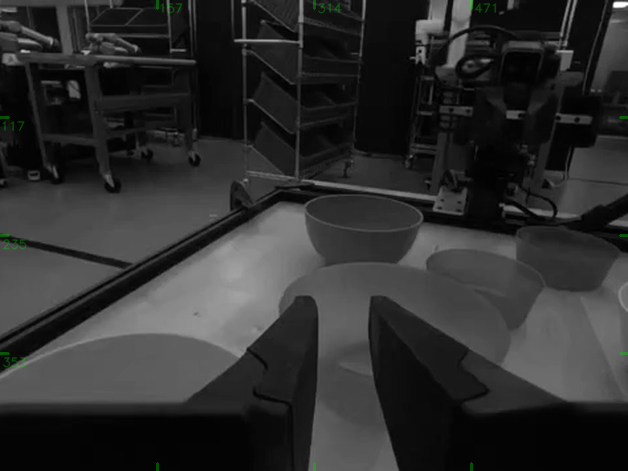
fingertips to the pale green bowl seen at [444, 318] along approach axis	220 millimetres
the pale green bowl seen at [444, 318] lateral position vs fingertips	104 millimetres to the right
